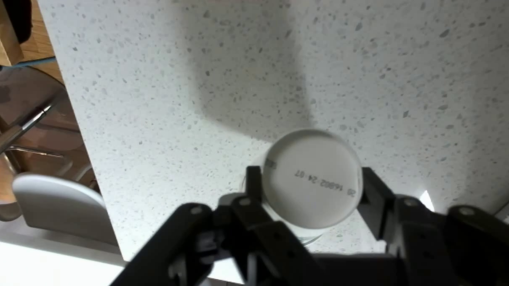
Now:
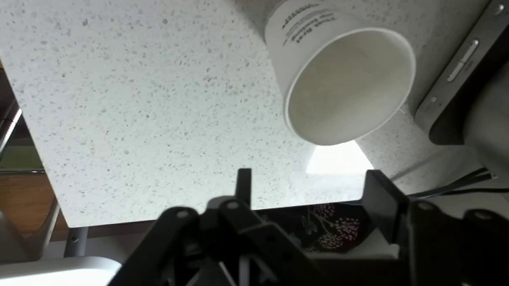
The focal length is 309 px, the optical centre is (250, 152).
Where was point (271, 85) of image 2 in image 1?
hidden
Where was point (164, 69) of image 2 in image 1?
[195, 177]
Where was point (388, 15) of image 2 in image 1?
[406, 170]
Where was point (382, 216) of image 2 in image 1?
on the gripper
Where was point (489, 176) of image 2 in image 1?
out of view
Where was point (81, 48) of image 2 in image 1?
[137, 157]
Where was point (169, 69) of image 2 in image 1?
[199, 178]
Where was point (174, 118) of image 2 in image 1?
hidden
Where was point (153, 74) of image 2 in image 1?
[186, 179]
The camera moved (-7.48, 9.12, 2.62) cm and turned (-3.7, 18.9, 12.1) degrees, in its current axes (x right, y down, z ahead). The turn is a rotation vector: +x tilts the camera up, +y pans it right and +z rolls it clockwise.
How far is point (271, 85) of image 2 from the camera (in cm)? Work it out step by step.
Match in image 1: hidden, so can't triangulate
Depth ≈ 27.3 cm
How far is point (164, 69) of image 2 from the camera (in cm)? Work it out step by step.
Match in image 1: (195, 177)
Lens distortion: small
Without the rotation = (195, 177) rotated by (3.7, -18.9, -12.1) degrees = (86, 183)
Shift in y = 183 − 69 = 114 px
Pixels from centre = 183 − 152 = 31 px
Depth = (focal length × move down − pixels from centre × move ahead) ÷ shift = (309 × 9.12 − 31 × 2.62) ÷ 114 = (2818.08 − 81.22) ÷ 114 = 2736.86 ÷ 114 = 24.0 cm
